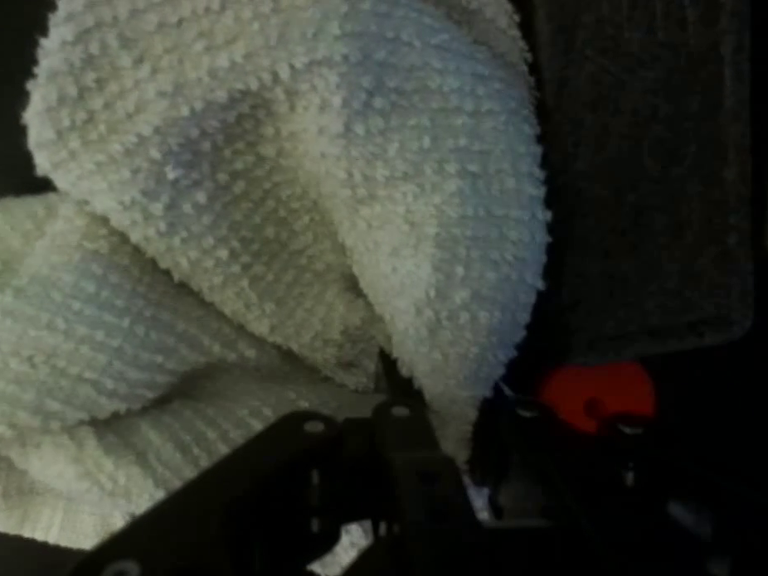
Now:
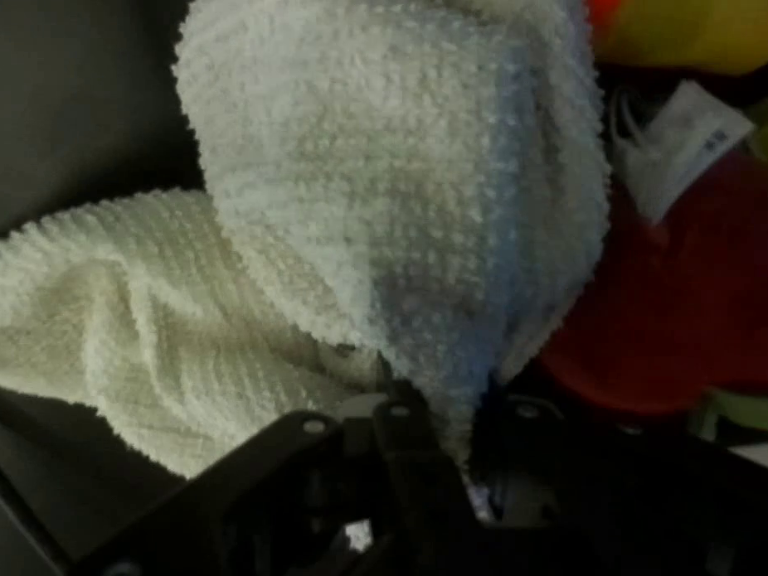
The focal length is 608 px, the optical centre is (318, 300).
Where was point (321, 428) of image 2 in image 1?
on the gripper
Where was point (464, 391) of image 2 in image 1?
on the gripper
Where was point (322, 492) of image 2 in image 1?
on the gripper
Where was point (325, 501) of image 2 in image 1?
on the gripper
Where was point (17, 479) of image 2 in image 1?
out of view
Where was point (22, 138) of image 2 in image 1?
out of view
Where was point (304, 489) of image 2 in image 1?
on the gripper
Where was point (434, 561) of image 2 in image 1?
on the gripper
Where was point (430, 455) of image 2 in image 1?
on the gripper
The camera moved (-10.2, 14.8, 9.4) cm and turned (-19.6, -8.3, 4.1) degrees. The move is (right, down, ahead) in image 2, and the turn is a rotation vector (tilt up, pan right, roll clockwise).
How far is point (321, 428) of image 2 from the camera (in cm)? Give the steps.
Match in image 1: it moves with the camera, so can't triangulate
Depth ≈ 11.9 cm
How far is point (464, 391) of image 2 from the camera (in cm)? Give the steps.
Match in image 1: it moves with the camera, so can't triangulate
Depth ≈ 14.0 cm
